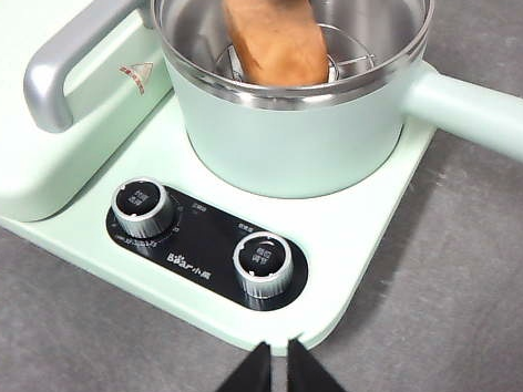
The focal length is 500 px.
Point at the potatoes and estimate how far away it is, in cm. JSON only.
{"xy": [275, 35], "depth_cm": 28.2}
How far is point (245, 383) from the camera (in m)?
0.098
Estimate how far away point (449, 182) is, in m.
0.391
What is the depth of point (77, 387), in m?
0.320
